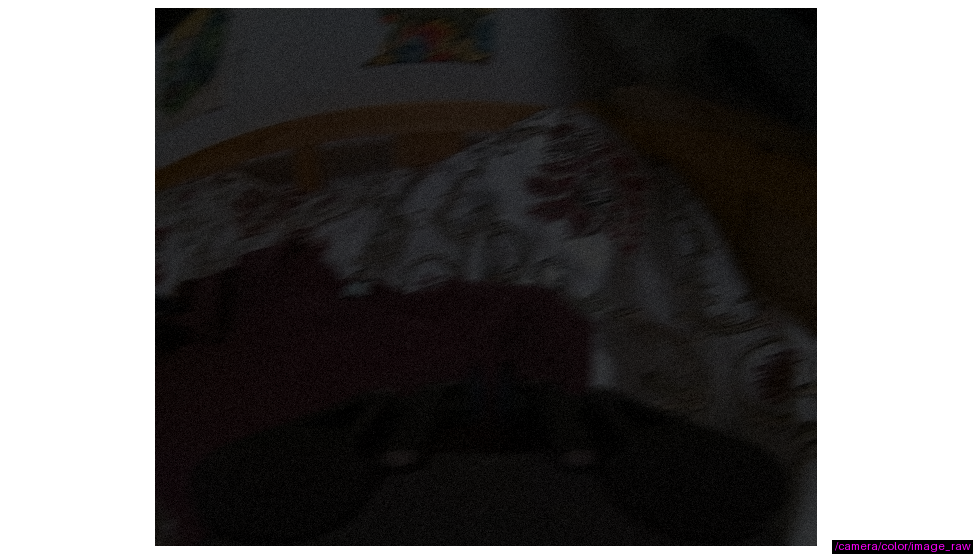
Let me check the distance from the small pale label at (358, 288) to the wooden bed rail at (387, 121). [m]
0.338
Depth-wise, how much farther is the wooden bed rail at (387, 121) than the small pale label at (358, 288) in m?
0.179
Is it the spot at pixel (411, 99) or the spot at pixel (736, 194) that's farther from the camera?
spot at pixel (411, 99)
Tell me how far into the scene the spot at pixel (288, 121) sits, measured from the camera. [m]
0.390
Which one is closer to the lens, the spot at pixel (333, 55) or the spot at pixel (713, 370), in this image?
spot at pixel (713, 370)
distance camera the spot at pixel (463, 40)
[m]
0.423
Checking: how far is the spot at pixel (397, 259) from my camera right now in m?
0.290
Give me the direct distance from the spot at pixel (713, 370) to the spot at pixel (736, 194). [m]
0.206
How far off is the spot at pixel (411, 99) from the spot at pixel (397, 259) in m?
0.377
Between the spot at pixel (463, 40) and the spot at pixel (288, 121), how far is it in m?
0.350
